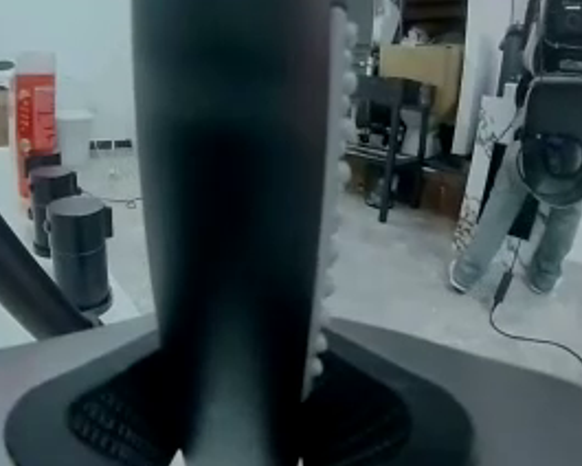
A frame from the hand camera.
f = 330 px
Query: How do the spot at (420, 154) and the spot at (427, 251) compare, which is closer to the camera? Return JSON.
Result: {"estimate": "spot at (427, 251)"}
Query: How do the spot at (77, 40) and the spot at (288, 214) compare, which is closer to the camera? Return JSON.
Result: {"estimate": "spot at (288, 214)"}
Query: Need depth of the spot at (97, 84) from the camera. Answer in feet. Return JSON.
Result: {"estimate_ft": 8.9}
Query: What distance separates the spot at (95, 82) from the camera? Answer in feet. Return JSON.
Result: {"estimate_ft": 8.9}
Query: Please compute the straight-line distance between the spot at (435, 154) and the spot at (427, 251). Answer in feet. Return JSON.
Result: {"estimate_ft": 3.6}
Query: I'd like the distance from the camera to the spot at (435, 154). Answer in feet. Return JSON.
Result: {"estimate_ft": 8.2}
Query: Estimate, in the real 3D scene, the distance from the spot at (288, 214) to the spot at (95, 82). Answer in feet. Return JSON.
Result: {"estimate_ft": 11.7}
